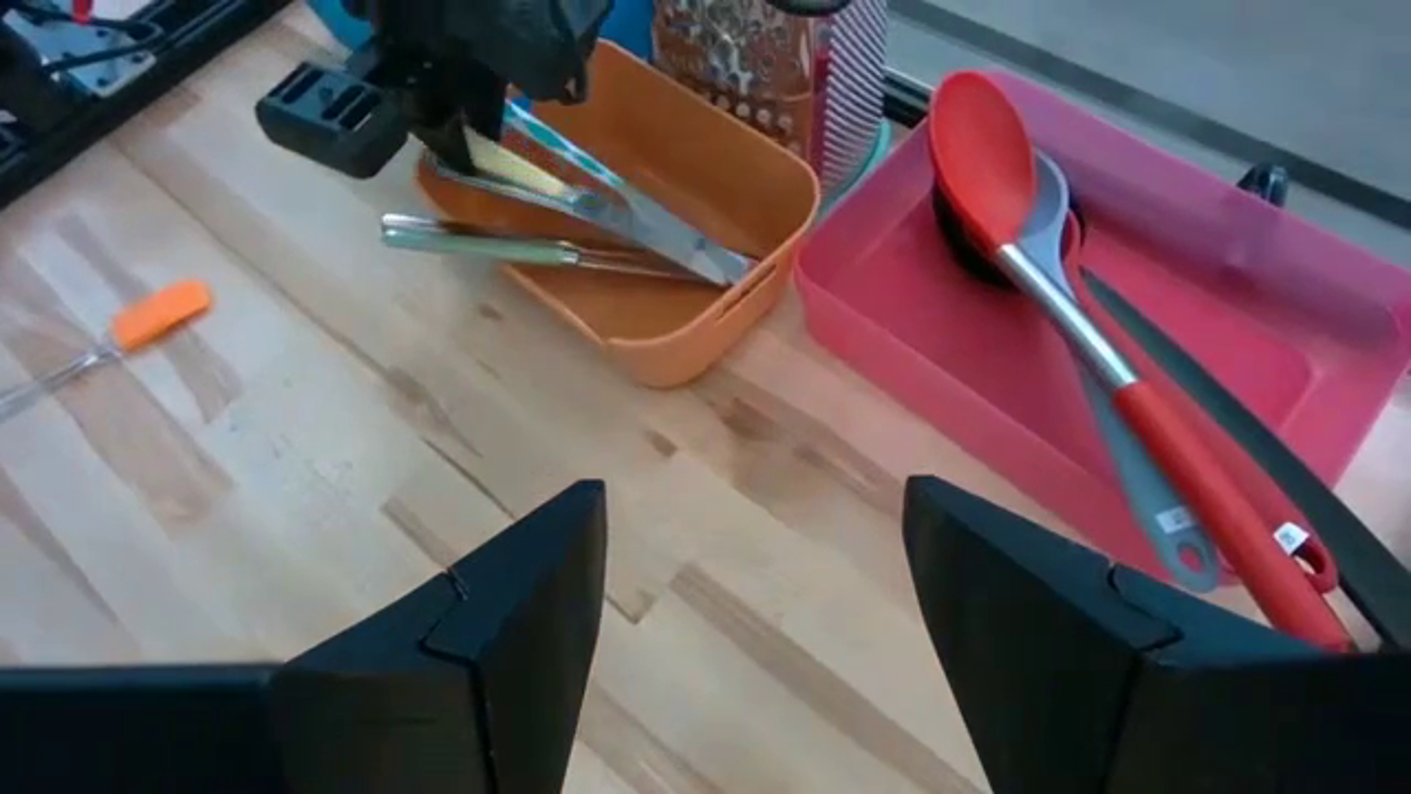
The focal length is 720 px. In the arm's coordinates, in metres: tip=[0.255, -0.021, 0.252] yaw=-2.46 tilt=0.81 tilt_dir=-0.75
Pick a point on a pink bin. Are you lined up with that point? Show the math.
Pink bin: pixel (1282, 305)
Going straight down, the gripper lands at: (802, 666)
Error right in the image: about 0.270 m
Error up in the image: about 0.182 m
Image right, in the arm's axes = (cos(yaw), sin(yaw)) = (cos(-2.46), sin(-2.46)) = (-0.777, -0.630)
Image up, in the arm's axes = (-sin(yaw), cos(yaw)) = (0.630, -0.777)
Move = error right * image right + error up * image up = 0.270 * (-0.777, -0.630) + 0.182 * (0.630, -0.777) = (-0.095, -0.312) m
Target = tip + move = (0.255, -0.021) + (-0.095, -0.312) = (0.160, -0.333) m
Length of the move = sqrt((-0.095)^2 + (-0.312)^2) = 0.326 m
Lined up (within 0.02 m)? 0.326 >= 0.02, so no
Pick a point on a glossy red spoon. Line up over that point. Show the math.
Glossy red spoon: pixel (982, 151)
Going straight down, the gripper lands at: (802, 666)
Error right in the image: about 0.113 m
Error up in the image: about 0.260 m
Image right, in the arm's axes = (cos(yaw), sin(yaw)) = (cos(-2.46), sin(-2.46)) = (-0.777, -0.630)
Image up, in the arm's axes = (-sin(yaw), cos(yaw)) = (0.630, -0.777)
Move = error right * image right + error up * image up = 0.113 * (-0.777, -0.630) + 0.260 * (0.630, -0.777) = (0.076, -0.273) m
Target = tip + move = (0.255, -0.021) + (0.076, -0.273) = (0.331, -0.294) m
Length of the move = sqrt(0.076^2 + (-0.273)^2) = 0.283 m
Already lined up (within 0.02 m)? 0.283 >= 0.02, so no
